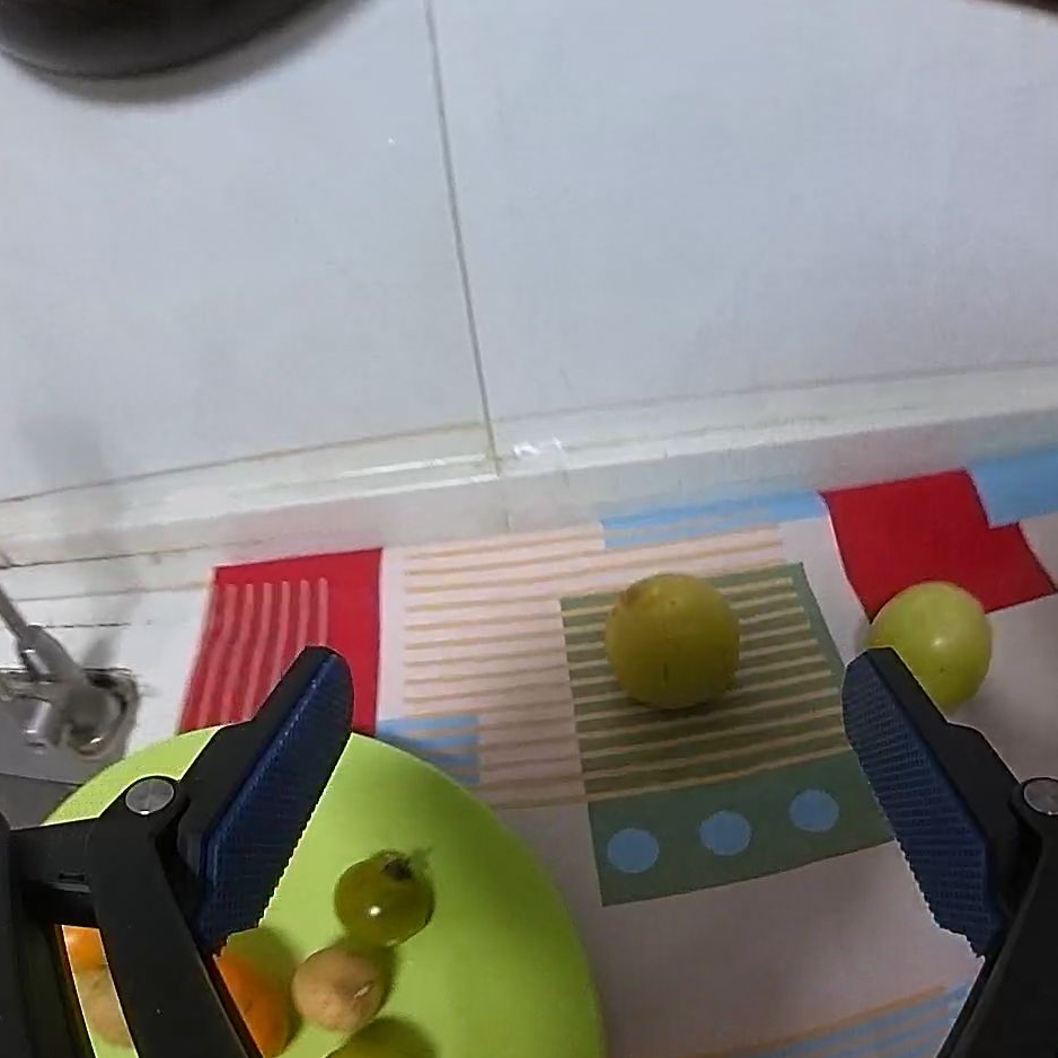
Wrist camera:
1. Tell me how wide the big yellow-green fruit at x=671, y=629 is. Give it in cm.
4.7
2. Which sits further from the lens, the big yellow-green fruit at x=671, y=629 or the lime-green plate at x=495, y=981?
big yellow-green fruit
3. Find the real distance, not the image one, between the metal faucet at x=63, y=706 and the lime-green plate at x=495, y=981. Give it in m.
0.223
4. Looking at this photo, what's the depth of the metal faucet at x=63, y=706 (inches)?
8.9
